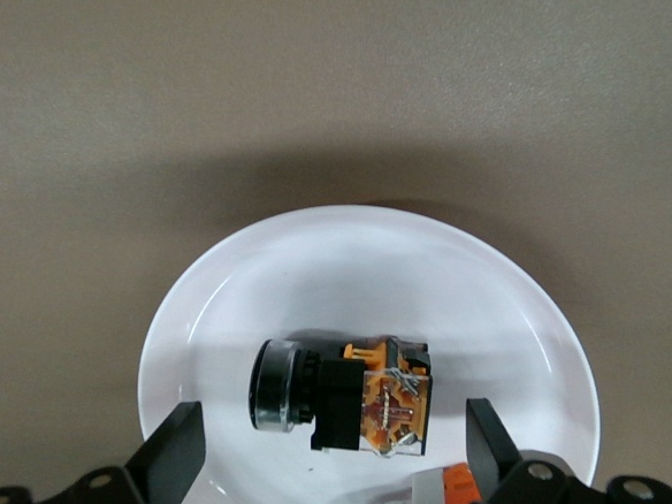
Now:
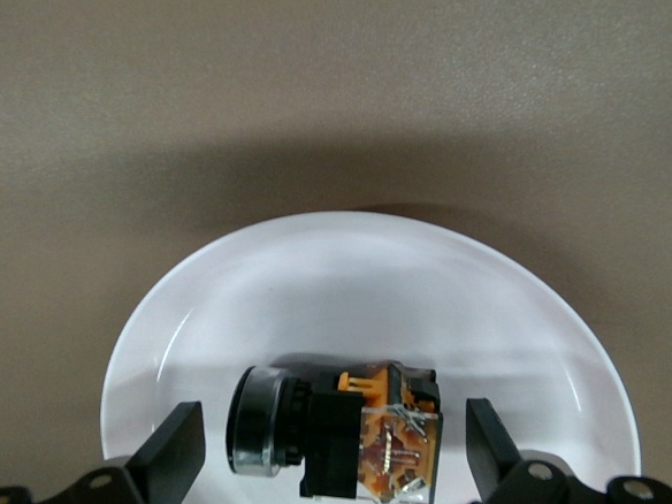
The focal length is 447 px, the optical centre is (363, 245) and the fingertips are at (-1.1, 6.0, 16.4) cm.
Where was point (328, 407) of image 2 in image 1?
[335, 372]
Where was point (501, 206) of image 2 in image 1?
[483, 202]
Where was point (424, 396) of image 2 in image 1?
[417, 363]
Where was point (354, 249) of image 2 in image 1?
[358, 238]
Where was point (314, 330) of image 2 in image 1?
[323, 309]
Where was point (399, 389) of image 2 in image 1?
[396, 358]
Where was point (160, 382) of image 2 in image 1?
[188, 356]
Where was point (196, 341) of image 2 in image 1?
[219, 320]
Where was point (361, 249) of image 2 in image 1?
[364, 238]
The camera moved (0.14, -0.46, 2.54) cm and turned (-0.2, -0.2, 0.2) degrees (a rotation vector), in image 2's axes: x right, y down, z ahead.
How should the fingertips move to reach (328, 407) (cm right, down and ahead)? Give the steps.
Same point in image 1: (335, 372)
Lens distortion: small
With the camera's turn undone = (335, 372) rotated by (0.2, 0.2, -0.2) degrees = (337, 370)
Parallax in y = 370 - 407 = -37 px
Pixels from centre = 370 - 245 = 125 px
Depth = (focal length * move down - pixels from centre * move ahead) / parallax = (447 * (-0.46) - 125 * 2.54) / (-37) = (-205.62 - 317.5) / (-37) = -523.12 / (-37) = 14.1 cm
Right of the camera = (x - centre x) * depth / focal length = (328 - 363) * 14.1 / 447 = -1.1 cm
Down from the camera = (y - centre y) * depth / focal length = (407 - 245) * 14.1 / 447 = 5.1 cm
From the fingertips = (right, down, depth) - fingertips = (-1.1, 5.1, 14.1) - (-1.1, 6.0, 16.4) = (0.0, -0.9, -2.3) cm
Between the fingers? maybe
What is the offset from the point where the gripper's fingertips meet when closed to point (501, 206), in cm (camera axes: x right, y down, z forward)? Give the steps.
Same point in image 1: (483, 202)
Lens distortion: small
With the camera's turn undone = (483, 202) rotated by (0.2, 0.2, -0.2) degrees = (485, 200)
Parallax in x = 485 - 501 = -16 px
Pixels from centre = 485 - 363 = 122 px
Depth = (focal length * move right - pixels from centre * move ahead) / parallax = (447 * 0.14 - 122 * 2.54) / (-16) = (62.58 - 309.88) / (-16) = -247.3 / (-16) = 15.5 cm
Right of the camera = (x - centre x) * depth / focal length = (501 - 363) * 15.5 / 447 = 4.8 cm
Down from the camera = (y - centre y) * depth / focal length = (206 - 245) * 15.5 / 447 = -1.4 cm
From the fingertips = (right, down, depth) - fingertips = (4.8, -1.4, 15.5) - (-1.1, 6.0, 16.4) = (5.9, -7.4, -0.9) cm
Between the fingers? no
